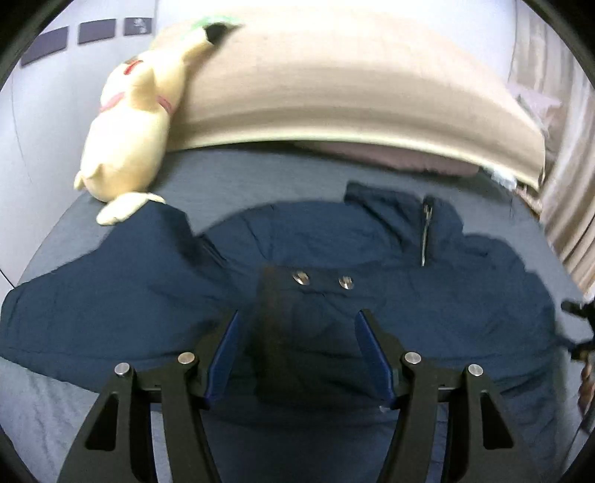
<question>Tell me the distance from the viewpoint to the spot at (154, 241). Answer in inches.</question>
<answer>5.7 in from the camera.</answer>
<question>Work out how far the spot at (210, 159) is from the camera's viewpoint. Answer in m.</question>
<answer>Around 0.388 m.</answer>
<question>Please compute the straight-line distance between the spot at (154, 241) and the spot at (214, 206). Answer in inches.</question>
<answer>Around 6.2 in, point to point.</answer>
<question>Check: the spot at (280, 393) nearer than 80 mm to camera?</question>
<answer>no</answer>
